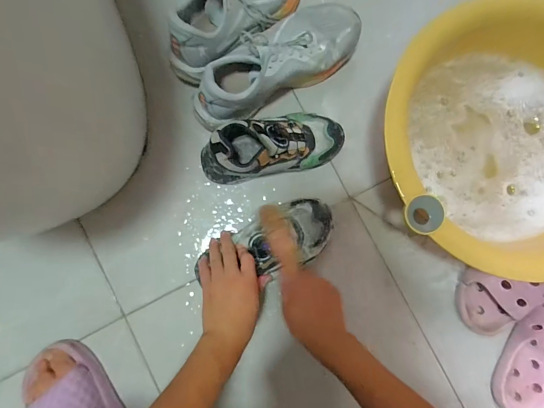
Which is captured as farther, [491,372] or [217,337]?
[491,372]

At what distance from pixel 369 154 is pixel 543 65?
27.9cm

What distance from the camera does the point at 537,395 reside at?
501 mm

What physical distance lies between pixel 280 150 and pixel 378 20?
315mm

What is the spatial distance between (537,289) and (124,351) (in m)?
0.621

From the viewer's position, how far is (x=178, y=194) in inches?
20.55

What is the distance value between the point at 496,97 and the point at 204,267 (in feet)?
1.647

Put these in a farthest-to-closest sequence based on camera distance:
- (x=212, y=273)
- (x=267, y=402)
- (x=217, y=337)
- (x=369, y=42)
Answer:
(x=369, y=42) → (x=267, y=402) → (x=212, y=273) → (x=217, y=337)

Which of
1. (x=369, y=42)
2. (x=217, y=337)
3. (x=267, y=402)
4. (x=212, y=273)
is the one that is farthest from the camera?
(x=369, y=42)

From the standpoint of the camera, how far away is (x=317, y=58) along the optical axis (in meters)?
0.484

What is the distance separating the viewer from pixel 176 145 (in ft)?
1.726

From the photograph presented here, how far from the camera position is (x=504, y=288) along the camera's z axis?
489 millimetres

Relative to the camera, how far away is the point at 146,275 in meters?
0.509

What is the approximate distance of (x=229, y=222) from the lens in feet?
1.750

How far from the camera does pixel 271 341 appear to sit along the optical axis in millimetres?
509

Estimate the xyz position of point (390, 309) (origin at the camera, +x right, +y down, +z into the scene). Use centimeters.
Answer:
(18.5, 16.3, 51.0)

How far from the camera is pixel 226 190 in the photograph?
1.754ft

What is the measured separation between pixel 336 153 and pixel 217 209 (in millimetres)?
208

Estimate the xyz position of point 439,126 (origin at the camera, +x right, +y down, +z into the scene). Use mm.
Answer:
(249, -115, 486)

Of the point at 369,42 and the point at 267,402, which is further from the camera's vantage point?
the point at 369,42

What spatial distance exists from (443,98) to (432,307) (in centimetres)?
32.5

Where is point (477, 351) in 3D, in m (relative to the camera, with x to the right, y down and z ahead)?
(0.322, 0.232, 0.515)
